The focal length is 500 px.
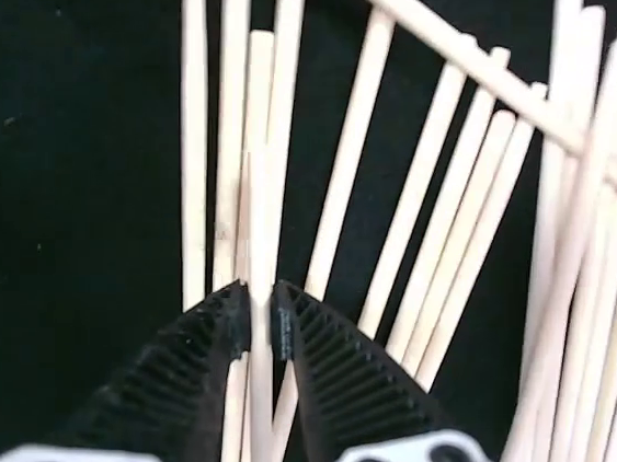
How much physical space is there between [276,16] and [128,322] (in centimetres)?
9.0

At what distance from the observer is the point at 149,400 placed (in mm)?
90

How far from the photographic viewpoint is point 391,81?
126 mm

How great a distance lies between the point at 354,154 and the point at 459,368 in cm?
7.4

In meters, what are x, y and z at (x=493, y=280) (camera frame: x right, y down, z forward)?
(0.053, 0.014, 0.145)

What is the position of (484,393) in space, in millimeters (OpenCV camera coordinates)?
(54, 50, 155)

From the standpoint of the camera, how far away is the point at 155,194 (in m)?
0.129

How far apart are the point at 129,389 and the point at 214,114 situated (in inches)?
2.71

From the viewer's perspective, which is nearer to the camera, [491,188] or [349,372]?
[349,372]

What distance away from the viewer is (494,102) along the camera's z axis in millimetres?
128

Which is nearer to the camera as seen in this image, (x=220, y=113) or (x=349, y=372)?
(x=349, y=372)

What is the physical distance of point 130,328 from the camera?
140 mm

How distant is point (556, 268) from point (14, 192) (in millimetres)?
147

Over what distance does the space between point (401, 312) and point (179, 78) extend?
0.288ft

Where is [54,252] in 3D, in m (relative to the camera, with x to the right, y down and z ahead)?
(-0.068, 0.006, 0.132)

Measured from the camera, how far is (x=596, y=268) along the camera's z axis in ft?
0.472

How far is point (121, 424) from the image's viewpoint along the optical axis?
0.275 feet

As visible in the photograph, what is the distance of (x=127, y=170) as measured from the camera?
0.127 m

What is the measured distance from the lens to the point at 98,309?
0.450ft

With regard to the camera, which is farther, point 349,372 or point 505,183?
point 505,183

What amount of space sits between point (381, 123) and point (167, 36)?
2.24 inches
